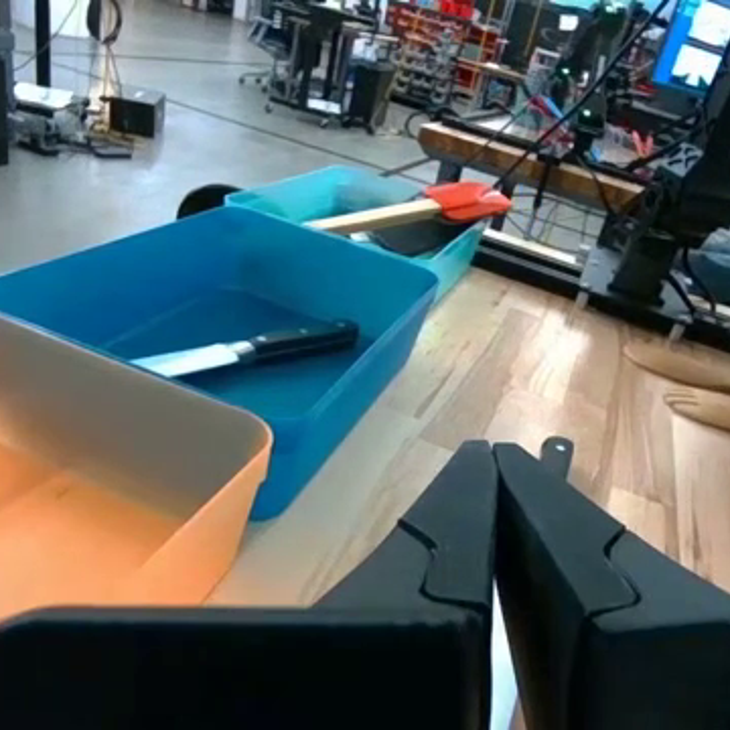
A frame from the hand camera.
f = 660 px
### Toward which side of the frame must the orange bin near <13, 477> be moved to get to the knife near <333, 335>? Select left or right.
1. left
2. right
2. right

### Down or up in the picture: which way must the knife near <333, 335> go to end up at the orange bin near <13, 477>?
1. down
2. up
1. down

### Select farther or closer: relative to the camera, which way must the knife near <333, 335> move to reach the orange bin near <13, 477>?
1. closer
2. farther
1. closer

